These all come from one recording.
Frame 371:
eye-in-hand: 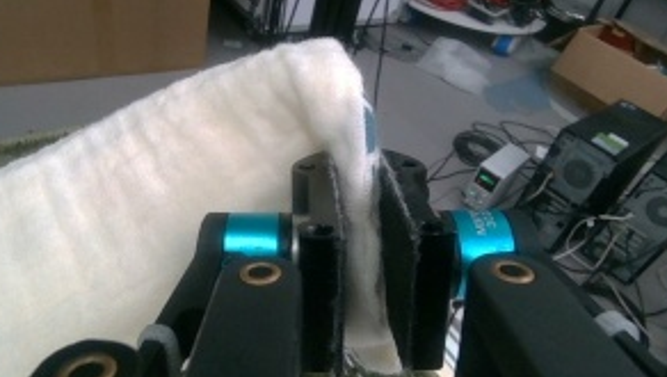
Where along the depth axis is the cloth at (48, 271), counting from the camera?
159 mm

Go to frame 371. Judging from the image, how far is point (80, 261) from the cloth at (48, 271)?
11 mm

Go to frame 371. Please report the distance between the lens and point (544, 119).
2195 mm

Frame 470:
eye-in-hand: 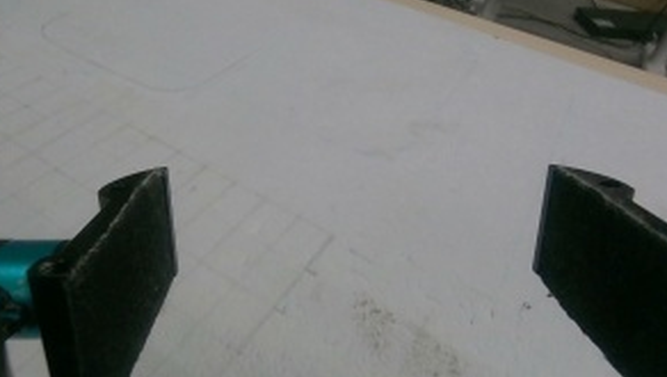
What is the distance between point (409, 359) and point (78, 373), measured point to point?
153 mm

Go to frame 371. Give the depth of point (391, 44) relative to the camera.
2408 mm

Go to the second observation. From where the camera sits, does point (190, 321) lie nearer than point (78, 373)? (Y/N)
N

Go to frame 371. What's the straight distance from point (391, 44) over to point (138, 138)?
2363 mm

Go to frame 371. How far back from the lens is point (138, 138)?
172 mm

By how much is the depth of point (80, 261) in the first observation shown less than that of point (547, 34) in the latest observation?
1832 mm

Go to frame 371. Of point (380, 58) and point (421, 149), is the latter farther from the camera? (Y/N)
N

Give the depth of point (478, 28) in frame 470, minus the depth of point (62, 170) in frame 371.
252 mm

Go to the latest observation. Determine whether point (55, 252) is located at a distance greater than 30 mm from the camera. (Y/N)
Y

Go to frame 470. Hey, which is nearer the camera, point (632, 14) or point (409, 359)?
point (409, 359)

